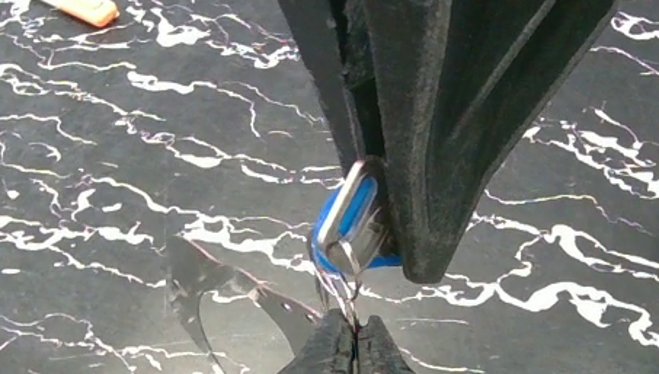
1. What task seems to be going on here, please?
The grippers seem to be handling a small item with metal rings and a blue part, perhaps a keychain.
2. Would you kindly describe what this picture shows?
Dark gripper jaws and another dark gripper-like part meet around a small blue and metallic item with rings, above a black surface with white marble-like veins, with part of an orange object in the top left corner.
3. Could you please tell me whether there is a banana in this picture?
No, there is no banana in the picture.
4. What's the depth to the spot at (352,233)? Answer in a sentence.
It's 129mm away.
